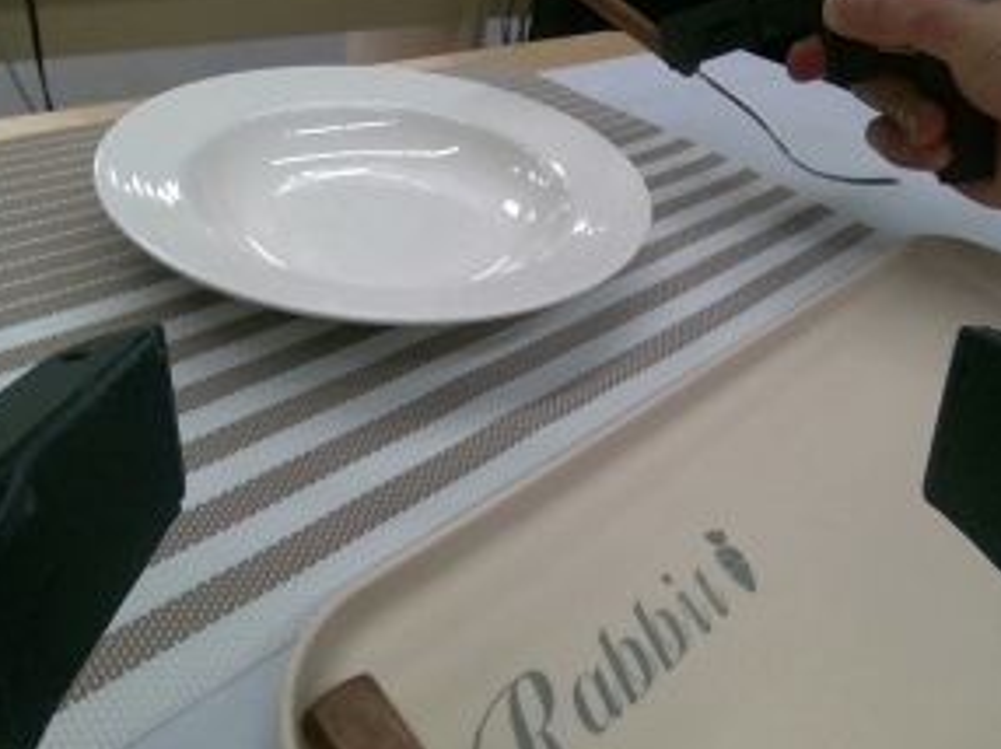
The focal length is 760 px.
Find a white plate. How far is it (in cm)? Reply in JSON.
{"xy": [362, 194], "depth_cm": 33.7}
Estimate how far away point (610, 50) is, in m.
0.646
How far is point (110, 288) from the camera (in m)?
0.271
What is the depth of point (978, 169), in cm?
32.5
